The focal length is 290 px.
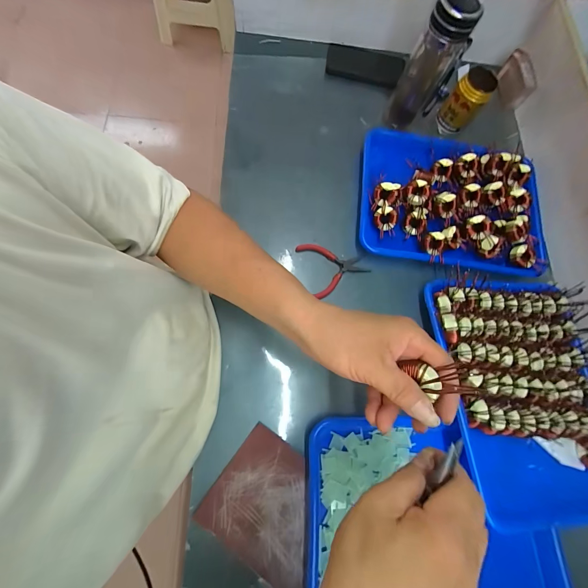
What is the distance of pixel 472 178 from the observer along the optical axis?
51.9 centimetres

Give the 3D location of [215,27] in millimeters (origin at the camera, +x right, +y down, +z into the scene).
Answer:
(-441, -1488, 1608)

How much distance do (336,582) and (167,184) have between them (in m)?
0.37

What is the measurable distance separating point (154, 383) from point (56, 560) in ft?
0.49

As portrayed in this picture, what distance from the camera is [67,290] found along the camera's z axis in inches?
8.21

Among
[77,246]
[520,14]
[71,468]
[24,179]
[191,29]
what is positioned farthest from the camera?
[191,29]

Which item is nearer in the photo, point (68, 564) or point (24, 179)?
point (24, 179)

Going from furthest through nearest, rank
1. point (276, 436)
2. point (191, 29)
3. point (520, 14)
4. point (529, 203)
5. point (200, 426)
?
1. point (191, 29)
2. point (520, 14)
3. point (529, 203)
4. point (276, 436)
5. point (200, 426)

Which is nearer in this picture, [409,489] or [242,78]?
[409,489]

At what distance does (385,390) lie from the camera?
0.23 meters

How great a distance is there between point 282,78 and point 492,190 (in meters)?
0.47

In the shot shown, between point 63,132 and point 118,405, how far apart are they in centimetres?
24.5

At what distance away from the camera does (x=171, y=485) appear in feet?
1.07

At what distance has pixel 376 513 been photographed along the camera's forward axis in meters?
0.21

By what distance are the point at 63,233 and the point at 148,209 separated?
97 millimetres

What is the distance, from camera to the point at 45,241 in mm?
189

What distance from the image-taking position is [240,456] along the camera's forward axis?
0.39 meters

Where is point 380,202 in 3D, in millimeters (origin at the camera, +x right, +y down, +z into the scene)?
(147, -156, 489)

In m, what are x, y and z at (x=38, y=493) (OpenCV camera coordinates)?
(-0.179, 0.140, 0.202)

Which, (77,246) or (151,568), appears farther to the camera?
(151,568)

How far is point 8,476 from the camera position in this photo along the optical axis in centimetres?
17.8

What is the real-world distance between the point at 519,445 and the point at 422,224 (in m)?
0.36

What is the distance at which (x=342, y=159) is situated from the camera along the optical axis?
0.57m
